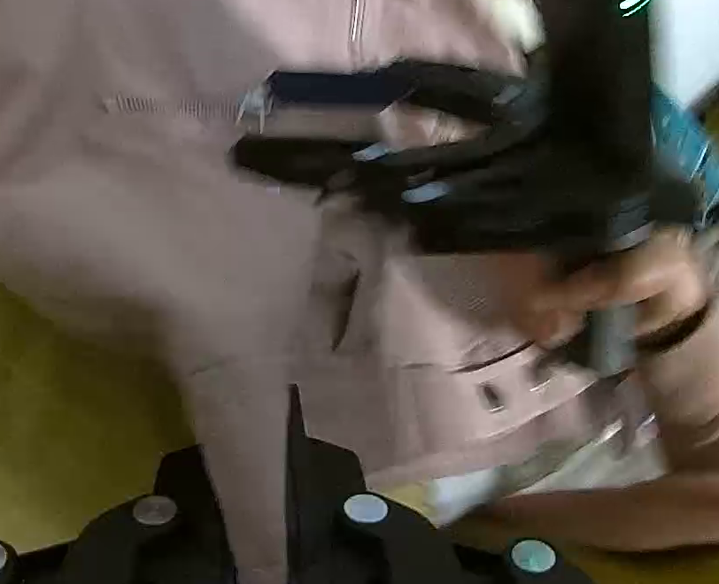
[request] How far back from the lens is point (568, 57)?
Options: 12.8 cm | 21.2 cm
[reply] 12.8 cm
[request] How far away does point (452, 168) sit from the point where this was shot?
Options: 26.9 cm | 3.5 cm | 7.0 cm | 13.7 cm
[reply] 13.7 cm
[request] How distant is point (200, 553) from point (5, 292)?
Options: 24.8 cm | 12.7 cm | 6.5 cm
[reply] 12.7 cm
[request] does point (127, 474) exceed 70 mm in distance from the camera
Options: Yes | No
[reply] Yes
